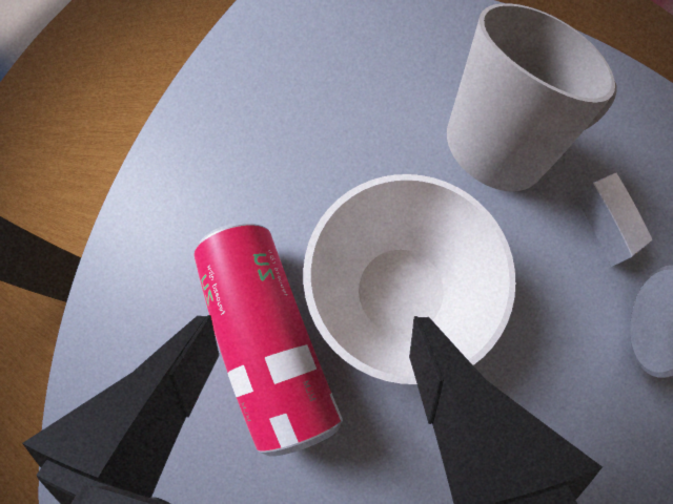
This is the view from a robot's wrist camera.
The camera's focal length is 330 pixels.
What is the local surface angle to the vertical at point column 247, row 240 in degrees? around 56 deg
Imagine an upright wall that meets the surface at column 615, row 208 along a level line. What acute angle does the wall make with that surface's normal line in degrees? around 1 deg
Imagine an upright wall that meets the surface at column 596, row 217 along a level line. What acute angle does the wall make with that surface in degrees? around 0 deg
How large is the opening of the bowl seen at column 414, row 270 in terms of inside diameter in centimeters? around 10.9 centimetres
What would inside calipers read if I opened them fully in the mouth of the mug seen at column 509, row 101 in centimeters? around 9.3 centimetres
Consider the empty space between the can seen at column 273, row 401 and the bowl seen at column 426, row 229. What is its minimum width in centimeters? around 1.4 centimetres
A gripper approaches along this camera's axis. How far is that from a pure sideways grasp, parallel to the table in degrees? around 71 deg
